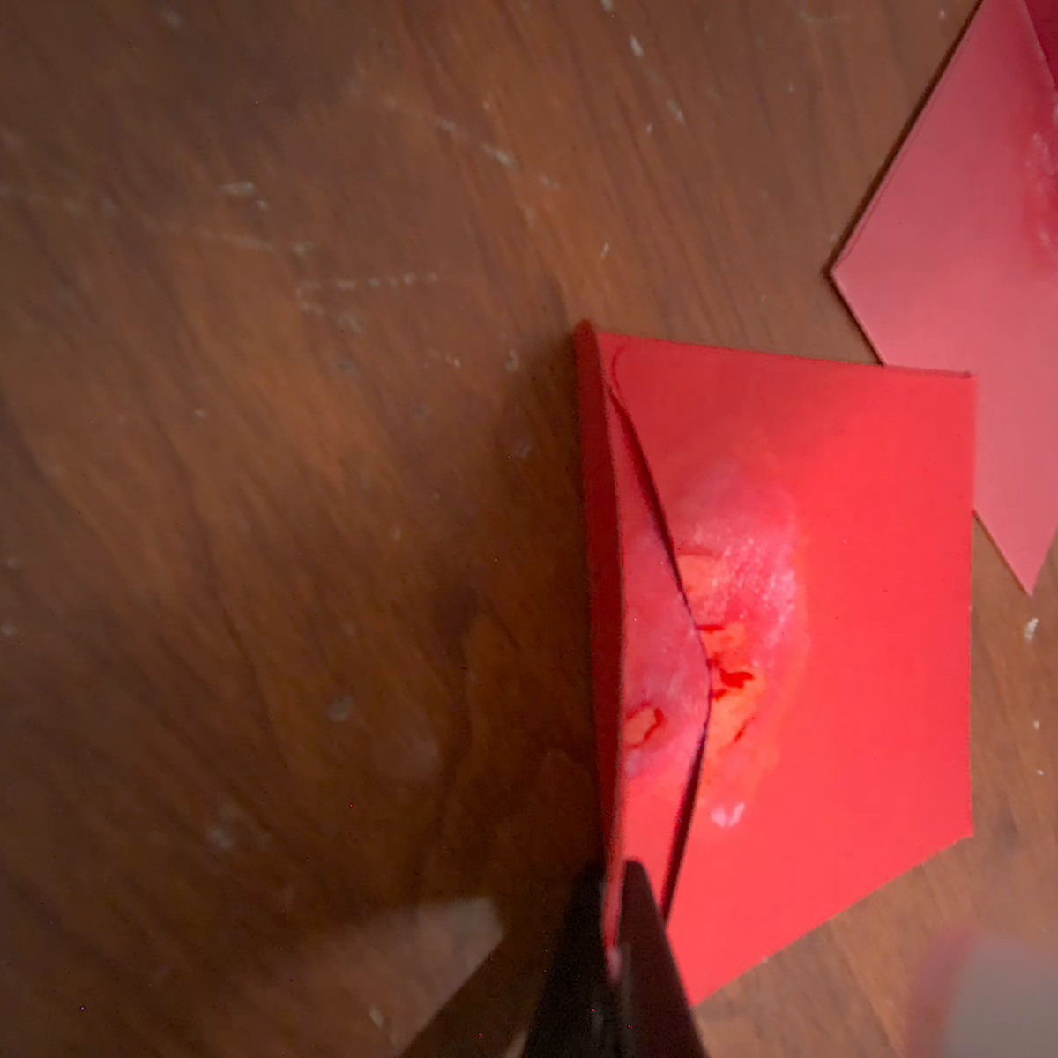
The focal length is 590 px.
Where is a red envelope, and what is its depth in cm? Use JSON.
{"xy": [777, 475], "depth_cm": 10.7}
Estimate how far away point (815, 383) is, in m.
0.114
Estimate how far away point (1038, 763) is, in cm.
17.9
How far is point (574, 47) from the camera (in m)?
0.091
